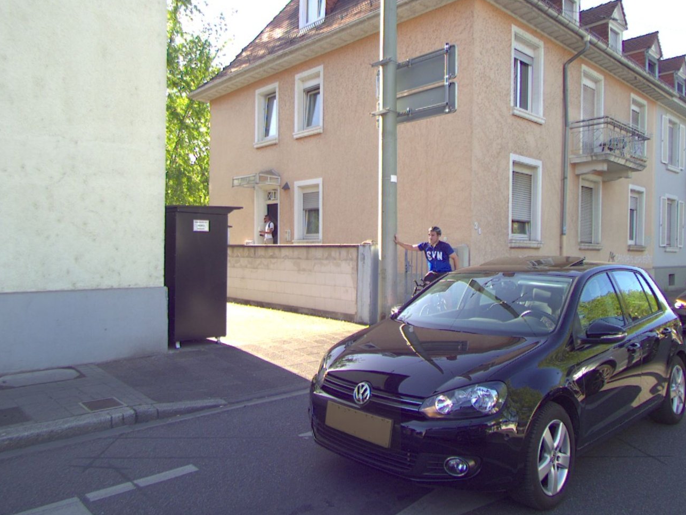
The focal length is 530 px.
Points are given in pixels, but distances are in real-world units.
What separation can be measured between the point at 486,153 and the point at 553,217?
374 cm

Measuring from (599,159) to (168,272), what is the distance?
13421 millimetres

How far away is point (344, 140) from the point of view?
1529cm

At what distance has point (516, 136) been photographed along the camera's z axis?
45.1 ft

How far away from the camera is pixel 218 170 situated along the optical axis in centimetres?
2016

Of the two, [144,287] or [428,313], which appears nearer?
[428,313]

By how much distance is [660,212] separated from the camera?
21620 mm

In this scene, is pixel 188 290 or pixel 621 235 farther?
pixel 621 235

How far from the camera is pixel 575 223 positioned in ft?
53.4

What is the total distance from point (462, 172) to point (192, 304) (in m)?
7.62

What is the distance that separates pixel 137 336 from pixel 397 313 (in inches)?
148

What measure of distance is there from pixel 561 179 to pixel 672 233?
11145 millimetres

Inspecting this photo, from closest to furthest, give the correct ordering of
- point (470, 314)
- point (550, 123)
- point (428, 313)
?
point (428, 313)
point (470, 314)
point (550, 123)

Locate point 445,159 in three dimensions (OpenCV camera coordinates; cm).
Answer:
(242, -226, 1291)

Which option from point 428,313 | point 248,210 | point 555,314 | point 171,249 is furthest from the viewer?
point 248,210

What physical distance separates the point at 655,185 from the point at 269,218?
1488 cm

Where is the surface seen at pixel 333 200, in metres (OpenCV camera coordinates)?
(-0.31, -1.61, 15.65)

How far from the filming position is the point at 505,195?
44.0 feet

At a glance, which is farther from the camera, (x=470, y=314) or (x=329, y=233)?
(x=329, y=233)

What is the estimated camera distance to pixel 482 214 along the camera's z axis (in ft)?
41.6

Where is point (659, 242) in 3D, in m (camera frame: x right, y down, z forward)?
(12.20, -0.56, 21.67)

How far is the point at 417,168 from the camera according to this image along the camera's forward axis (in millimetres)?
13472

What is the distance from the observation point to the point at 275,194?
717 inches
